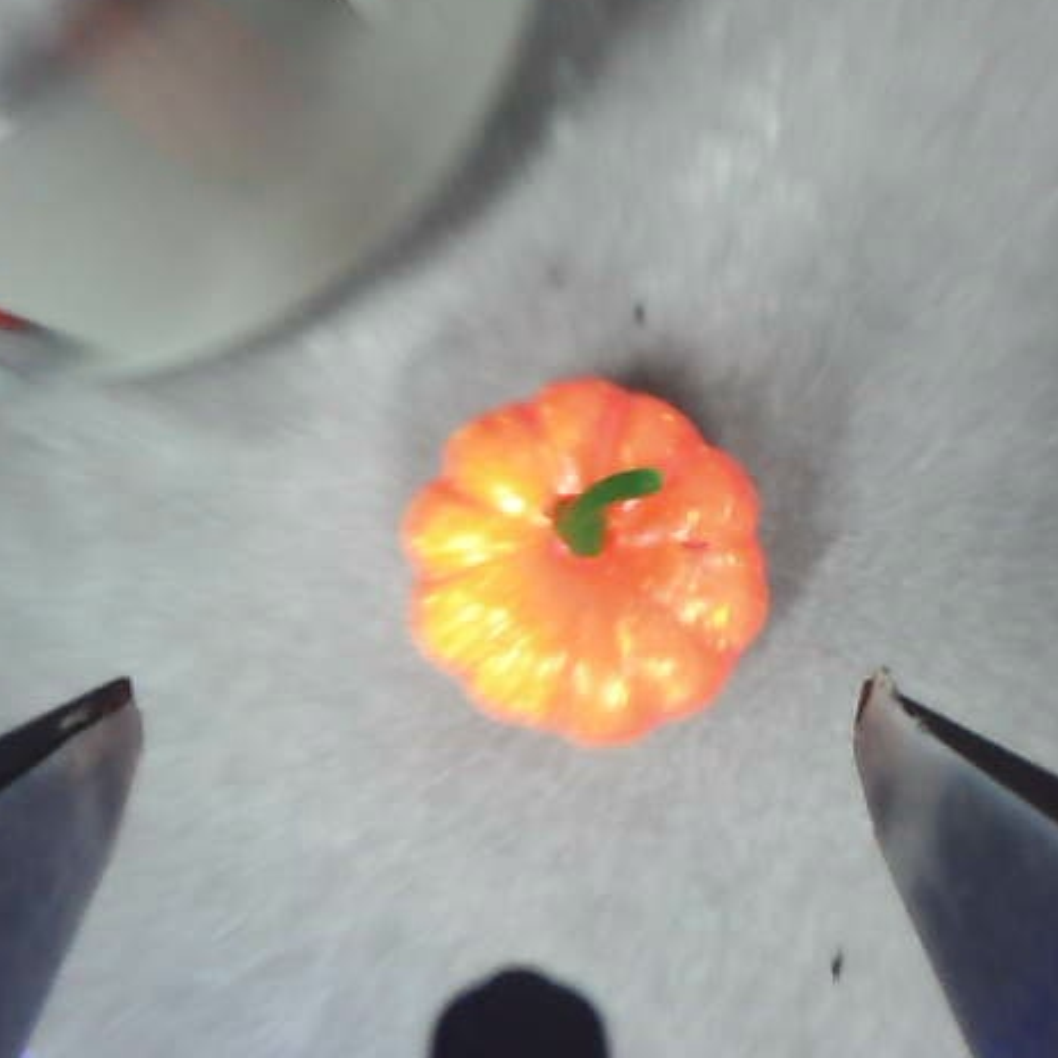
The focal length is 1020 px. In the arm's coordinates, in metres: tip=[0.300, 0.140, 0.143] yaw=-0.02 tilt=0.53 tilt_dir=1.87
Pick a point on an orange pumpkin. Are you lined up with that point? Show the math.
Orange pumpkin: at (583, 540)
Spot straight below the gripper: (566, 684)
Offset right in the picture ≈ 0.004 m
Offset up in the picture ≈ 0.029 m
Picture right, in the arm's axes = (cos(yaw), sin(yaw)) = (cos(-0.02), sin(-0.02)) = (1.000, -0.020)
Picture up, in the arm's axes = (-sin(yaw), cos(yaw)) = (0.020, 1.000)
Move = offset right × picture right + offset up × picture up = 0.004 × (1.000, -0.020) + 0.029 × (0.020, 1.000) = (0.005, 0.029) m
Goal = tip + move = (0.300, 0.140) + (0.005, 0.029) = (0.305, 0.169) m
Distance to move = √(0.005² + 0.029²) = 0.029 m
Lined up (within 0.02 m)? 0.029 ≥ 0.02, so no
